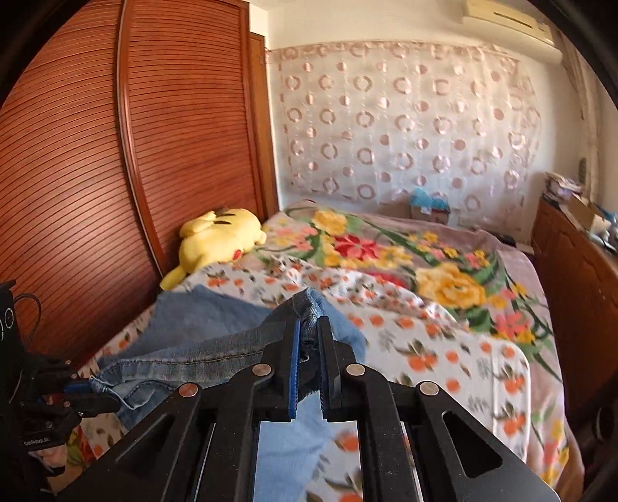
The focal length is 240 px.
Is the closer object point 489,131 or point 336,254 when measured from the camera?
point 336,254

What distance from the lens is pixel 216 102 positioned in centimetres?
82.6

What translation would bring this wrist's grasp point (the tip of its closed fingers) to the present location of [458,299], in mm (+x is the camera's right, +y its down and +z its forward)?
(540, 95, 600)

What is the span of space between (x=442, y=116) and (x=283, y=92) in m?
1.348

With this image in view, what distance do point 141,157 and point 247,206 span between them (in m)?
0.649

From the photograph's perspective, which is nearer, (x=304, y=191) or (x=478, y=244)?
(x=478, y=244)

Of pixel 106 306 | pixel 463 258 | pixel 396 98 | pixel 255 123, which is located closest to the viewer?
pixel 106 306

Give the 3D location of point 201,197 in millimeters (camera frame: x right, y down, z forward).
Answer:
(-442, -273, 917)

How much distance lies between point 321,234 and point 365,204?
1.053 metres

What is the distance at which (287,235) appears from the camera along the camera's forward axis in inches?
42.89

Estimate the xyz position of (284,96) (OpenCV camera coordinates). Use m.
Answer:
(-0.194, -1.467, 1.754)

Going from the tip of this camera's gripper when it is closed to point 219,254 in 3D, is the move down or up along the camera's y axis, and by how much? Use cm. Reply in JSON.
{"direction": "up", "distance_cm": 6.4}

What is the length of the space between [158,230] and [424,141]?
1821 mm

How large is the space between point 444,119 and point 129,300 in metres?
2.168

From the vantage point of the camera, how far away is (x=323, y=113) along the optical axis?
172.9cm

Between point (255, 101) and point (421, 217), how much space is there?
1356 mm

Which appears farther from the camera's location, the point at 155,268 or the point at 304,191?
the point at 304,191

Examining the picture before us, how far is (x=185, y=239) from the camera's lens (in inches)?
29.52

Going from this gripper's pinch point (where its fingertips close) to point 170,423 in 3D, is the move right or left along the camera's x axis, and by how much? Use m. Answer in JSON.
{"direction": "left", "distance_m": 0.043}

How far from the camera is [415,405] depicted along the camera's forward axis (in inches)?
2.41

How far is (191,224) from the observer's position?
773 mm

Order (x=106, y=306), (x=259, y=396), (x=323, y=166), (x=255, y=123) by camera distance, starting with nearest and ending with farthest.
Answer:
1. (x=259, y=396)
2. (x=106, y=306)
3. (x=255, y=123)
4. (x=323, y=166)

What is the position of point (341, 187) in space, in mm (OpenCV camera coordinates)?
(302, -659, 2033)

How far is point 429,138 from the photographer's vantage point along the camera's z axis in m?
1.482

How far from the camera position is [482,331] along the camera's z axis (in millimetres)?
598

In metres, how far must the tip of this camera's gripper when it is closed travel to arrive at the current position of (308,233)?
1.012

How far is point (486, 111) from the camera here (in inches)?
44.29
